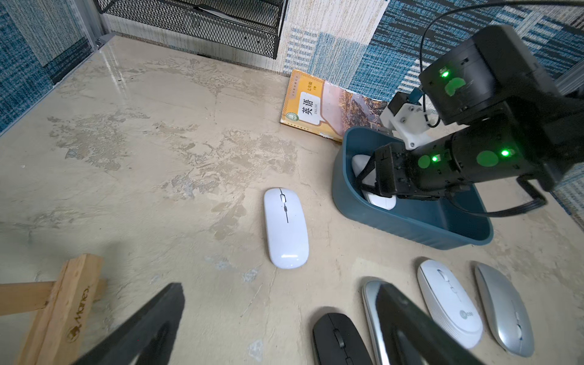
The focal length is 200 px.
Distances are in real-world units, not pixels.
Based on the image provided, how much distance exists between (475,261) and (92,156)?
620mm

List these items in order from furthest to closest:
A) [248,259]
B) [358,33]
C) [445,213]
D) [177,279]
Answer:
1. [358,33]
2. [445,213]
3. [248,259]
4. [177,279]

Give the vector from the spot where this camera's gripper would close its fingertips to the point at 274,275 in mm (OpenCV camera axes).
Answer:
(-10, 65, 162)

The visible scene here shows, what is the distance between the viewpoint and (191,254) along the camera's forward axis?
0.249 meters

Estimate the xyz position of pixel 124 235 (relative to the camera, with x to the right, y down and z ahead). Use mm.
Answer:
(-187, 65, 243)

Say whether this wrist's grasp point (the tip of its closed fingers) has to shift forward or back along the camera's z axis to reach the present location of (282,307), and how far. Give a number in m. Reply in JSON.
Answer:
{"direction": "forward", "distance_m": 0.145}

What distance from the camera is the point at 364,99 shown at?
1.701ft

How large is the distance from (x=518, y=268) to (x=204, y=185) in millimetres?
551

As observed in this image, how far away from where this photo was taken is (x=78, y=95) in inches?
13.44

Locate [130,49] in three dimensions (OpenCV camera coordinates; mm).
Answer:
(-326, -258, 440)

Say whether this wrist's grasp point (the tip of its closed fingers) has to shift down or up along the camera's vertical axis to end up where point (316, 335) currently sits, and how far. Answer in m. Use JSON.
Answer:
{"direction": "down", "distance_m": 0.110}

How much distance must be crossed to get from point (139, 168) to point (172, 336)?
272mm

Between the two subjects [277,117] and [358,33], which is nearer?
[277,117]

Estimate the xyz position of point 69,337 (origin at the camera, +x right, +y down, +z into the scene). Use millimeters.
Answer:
(-158, 112, 152)

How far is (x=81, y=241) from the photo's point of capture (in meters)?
0.229

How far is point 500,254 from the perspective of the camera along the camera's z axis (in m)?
0.367

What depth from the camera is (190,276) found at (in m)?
0.235

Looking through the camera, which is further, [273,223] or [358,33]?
[358,33]

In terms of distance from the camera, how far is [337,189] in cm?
31.5

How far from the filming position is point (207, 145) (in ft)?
1.128

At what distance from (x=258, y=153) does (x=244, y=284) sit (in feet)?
0.648

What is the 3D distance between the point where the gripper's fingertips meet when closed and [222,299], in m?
0.170

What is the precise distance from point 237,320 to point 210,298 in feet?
0.121

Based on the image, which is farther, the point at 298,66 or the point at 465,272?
the point at 298,66

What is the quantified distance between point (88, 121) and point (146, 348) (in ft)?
1.242

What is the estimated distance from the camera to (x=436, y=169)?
230mm

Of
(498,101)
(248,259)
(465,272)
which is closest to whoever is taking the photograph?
(498,101)
